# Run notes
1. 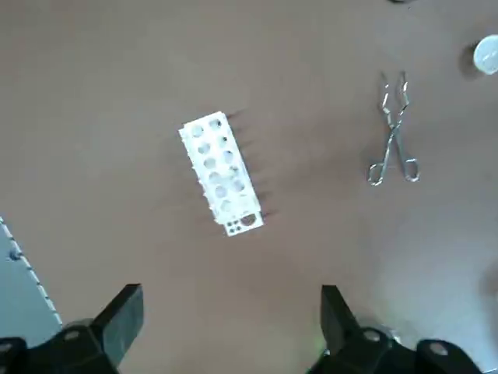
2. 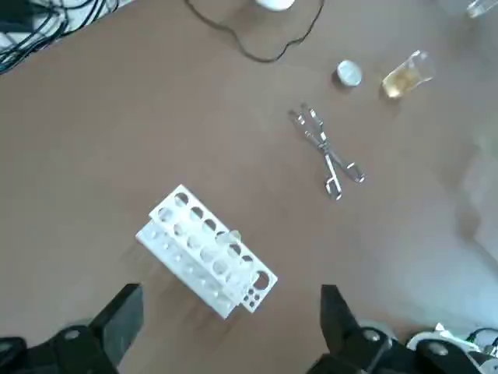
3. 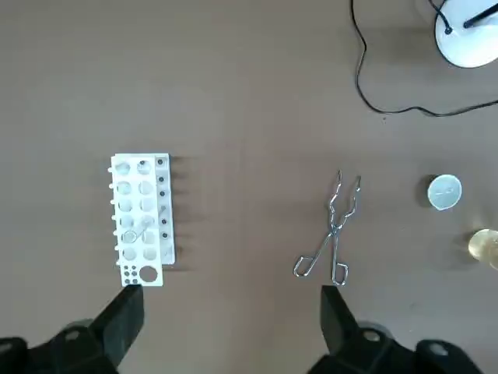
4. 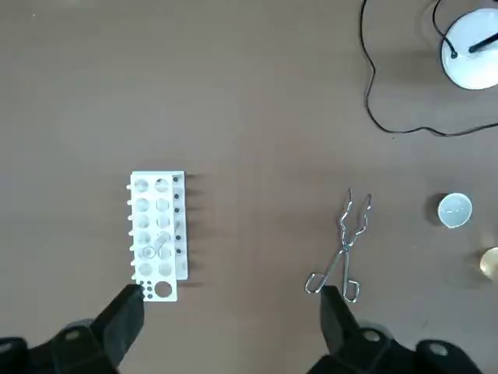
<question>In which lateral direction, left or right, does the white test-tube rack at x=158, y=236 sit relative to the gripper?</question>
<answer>Left.</answer>
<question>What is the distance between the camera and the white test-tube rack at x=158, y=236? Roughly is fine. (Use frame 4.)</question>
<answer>~51 cm.</answer>
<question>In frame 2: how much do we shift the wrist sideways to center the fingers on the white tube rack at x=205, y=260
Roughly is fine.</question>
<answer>7 cm to the left.</answer>
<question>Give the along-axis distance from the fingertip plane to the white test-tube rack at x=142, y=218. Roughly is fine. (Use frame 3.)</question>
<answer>~33 cm.</answer>
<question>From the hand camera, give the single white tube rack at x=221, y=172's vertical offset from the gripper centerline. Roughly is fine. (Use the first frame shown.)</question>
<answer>3 cm up.</answer>
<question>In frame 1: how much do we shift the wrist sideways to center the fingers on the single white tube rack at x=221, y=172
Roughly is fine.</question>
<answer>5 cm to the left.</answer>
